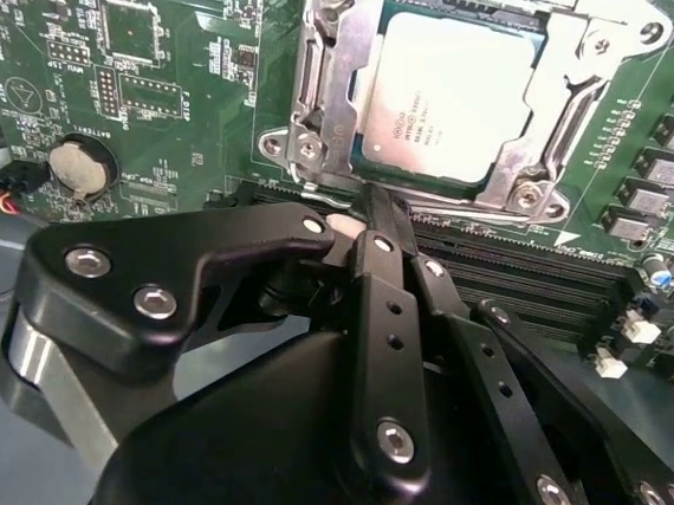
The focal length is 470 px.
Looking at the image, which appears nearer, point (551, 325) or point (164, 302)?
point (164, 302)

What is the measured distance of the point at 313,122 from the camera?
0.143m

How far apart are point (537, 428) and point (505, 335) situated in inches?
1.37

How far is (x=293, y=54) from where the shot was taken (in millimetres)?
135

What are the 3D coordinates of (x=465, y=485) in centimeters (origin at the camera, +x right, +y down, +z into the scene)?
(1.9, 3.5, 7.1)

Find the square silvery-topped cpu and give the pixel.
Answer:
(447, 98)

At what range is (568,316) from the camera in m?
0.176

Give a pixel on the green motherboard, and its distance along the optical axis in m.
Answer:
(148, 63), 0.143 m

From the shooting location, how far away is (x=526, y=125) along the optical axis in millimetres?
131

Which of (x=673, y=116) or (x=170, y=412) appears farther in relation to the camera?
(x=673, y=116)

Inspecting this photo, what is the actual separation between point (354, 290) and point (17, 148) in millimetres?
147

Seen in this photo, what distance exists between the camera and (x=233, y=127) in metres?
0.152

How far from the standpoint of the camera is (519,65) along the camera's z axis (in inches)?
4.74

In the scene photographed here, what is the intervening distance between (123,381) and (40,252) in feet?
0.073

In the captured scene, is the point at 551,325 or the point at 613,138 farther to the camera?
the point at 551,325

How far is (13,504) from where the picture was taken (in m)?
0.127

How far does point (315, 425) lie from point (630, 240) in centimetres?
13.9

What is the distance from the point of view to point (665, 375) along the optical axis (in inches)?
7.52

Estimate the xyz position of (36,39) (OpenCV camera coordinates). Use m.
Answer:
(-0.093, -0.066, 0.143)
